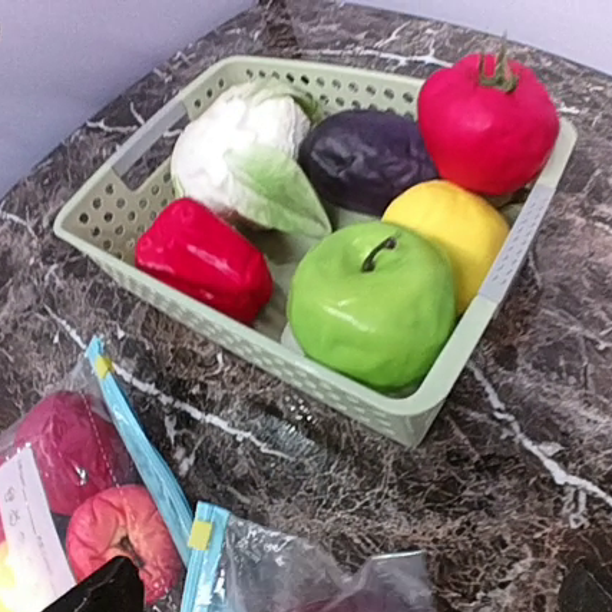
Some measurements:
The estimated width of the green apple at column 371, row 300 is 7.0 cm.
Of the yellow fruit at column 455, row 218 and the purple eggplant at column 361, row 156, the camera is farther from the purple eggplant.
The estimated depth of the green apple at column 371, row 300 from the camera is 18.9 cm.
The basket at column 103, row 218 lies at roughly 33.0 cm from the camera.
